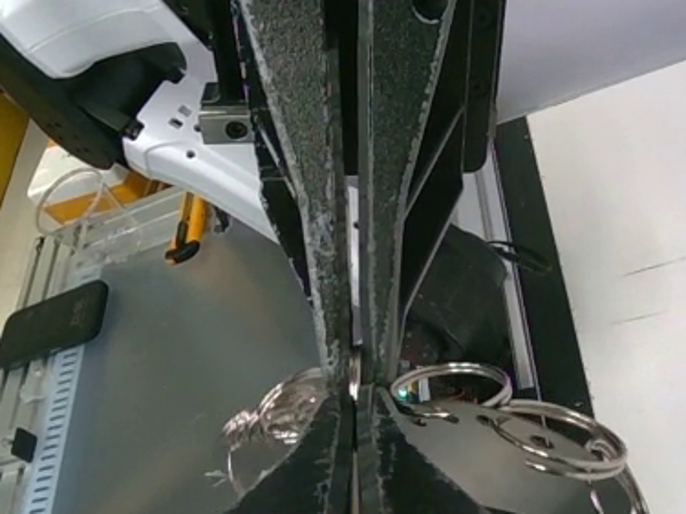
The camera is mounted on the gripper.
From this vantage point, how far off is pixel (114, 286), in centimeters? It's about 88.2 centimeters away.
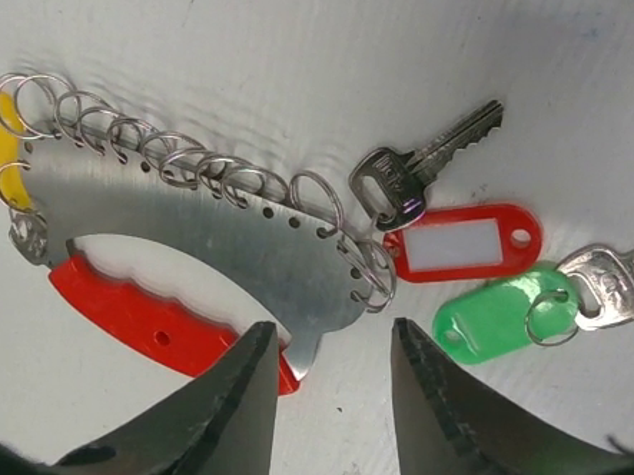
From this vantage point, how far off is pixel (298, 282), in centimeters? It's about 22.2 centimeters away.
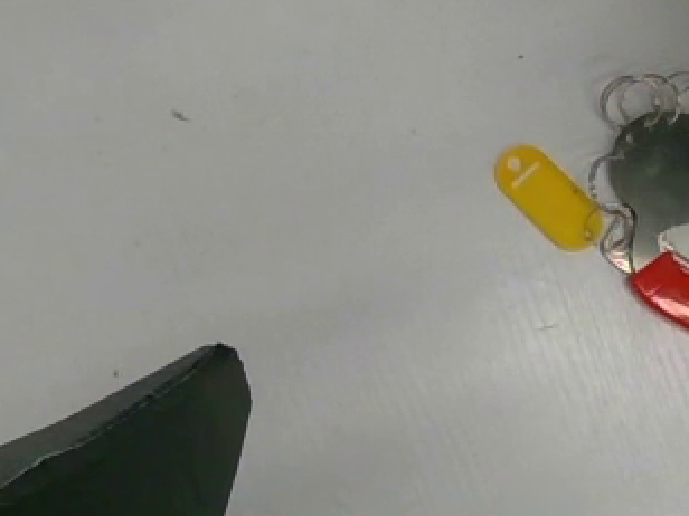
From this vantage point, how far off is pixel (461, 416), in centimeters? It's about 37.2 centimeters away.
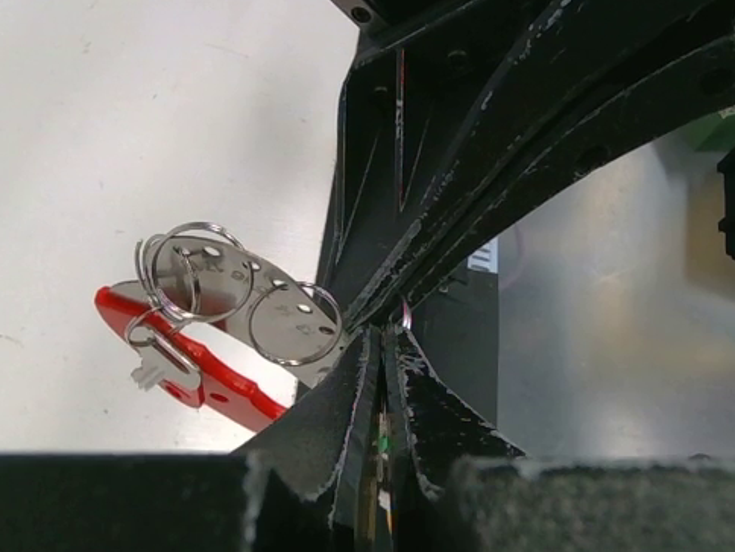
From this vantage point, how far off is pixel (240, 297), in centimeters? It's about 15.8 centimeters away.
